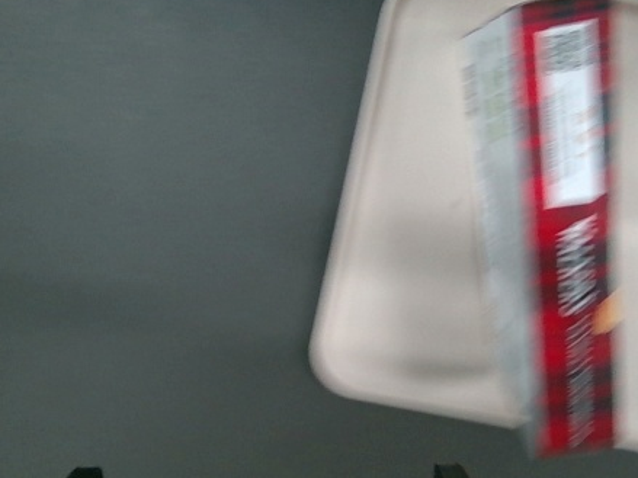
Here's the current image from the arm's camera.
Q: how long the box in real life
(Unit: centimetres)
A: I'd guess 19.6cm.
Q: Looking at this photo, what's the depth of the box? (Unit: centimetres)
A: Depth: 21.2cm.
